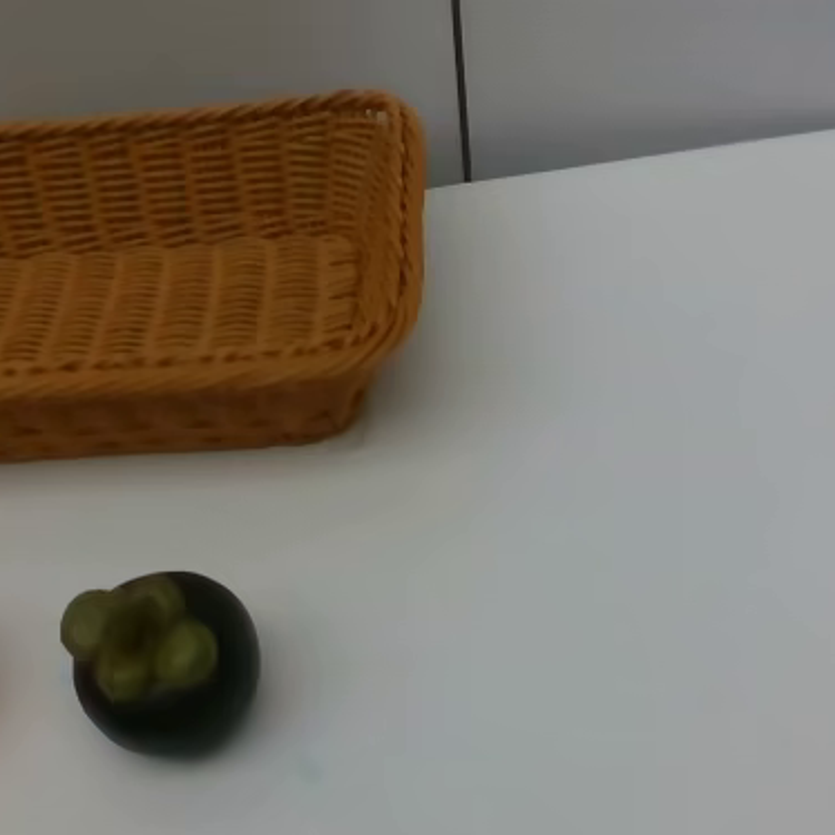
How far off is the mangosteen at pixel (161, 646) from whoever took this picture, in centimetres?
Around 42.4 centimeters
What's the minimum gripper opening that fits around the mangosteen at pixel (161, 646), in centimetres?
Around 6.0 centimeters
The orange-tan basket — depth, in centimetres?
Around 65.9 centimeters
